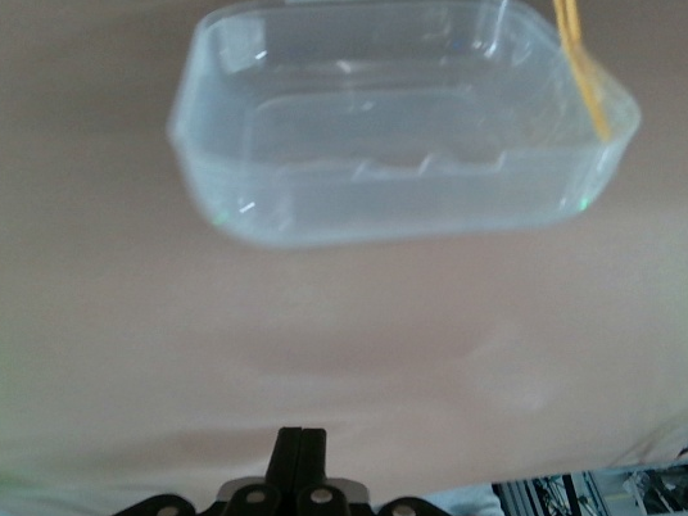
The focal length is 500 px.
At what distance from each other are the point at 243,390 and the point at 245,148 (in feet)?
0.798

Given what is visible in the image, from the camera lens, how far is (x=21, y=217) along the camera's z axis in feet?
0.869

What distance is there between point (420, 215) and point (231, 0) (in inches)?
5.63

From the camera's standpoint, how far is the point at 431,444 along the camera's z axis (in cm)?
55.8

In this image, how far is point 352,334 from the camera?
1.258 feet

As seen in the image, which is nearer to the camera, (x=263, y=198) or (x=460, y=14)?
(x=460, y=14)

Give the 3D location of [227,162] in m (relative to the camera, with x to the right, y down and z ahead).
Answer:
(-0.056, -0.046, 0.241)

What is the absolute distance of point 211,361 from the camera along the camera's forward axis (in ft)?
1.256

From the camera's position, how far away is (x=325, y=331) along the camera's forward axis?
37.6 cm

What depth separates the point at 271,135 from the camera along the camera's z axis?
0.248 meters

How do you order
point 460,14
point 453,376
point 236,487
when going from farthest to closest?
point 453,376 → point 460,14 → point 236,487

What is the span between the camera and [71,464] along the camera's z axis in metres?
0.484

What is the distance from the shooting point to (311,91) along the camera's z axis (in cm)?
23.6

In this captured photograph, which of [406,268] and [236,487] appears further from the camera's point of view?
[406,268]

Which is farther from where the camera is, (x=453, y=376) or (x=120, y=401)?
(x=453, y=376)

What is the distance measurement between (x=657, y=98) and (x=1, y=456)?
0.591 metres

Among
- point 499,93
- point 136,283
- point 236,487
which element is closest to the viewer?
point 236,487

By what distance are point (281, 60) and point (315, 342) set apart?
0.222 metres

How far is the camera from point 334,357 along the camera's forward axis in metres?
0.402

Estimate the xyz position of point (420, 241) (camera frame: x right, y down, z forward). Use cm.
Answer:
(4.9, -1.0, 32.0)

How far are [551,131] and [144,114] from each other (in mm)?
202

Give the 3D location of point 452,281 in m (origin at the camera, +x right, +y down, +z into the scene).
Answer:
(0.077, 0.017, 0.353)

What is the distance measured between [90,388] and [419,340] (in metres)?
0.266
